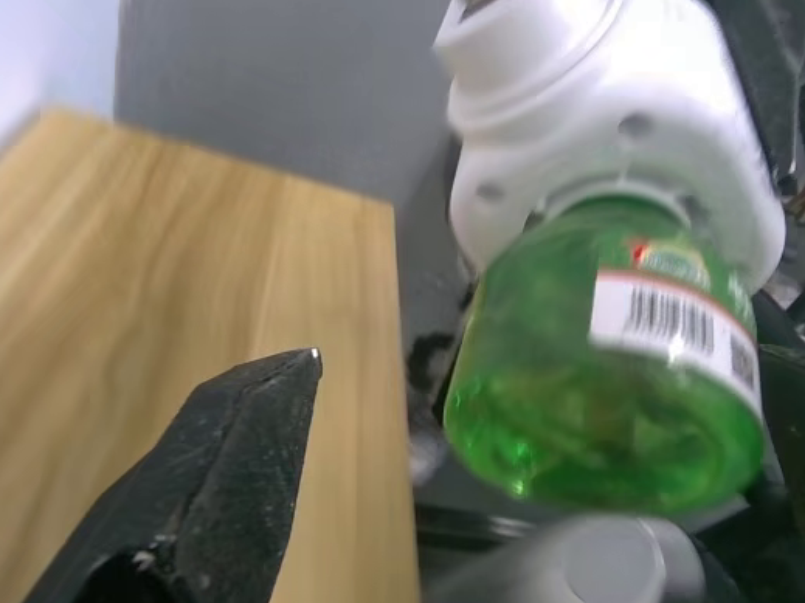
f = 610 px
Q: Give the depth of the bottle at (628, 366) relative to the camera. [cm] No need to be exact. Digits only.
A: 8
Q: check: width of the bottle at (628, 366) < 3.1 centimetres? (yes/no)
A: No
